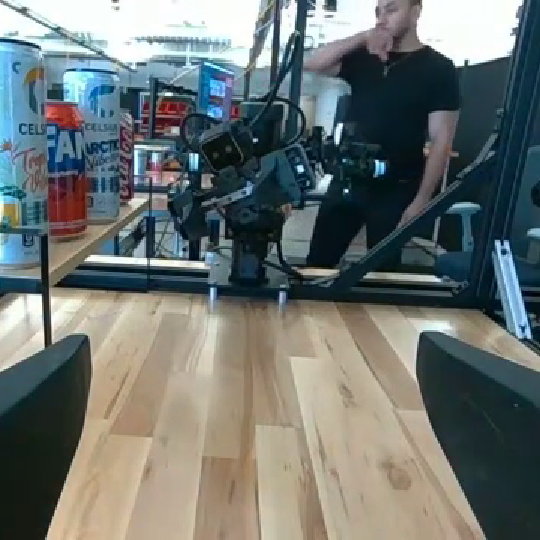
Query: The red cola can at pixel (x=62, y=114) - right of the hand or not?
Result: No.
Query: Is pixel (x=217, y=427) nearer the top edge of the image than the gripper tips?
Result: No.
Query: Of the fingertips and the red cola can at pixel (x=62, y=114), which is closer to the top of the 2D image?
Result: The red cola can at pixel (x=62, y=114).
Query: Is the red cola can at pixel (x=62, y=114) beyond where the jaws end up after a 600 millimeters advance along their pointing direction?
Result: No.
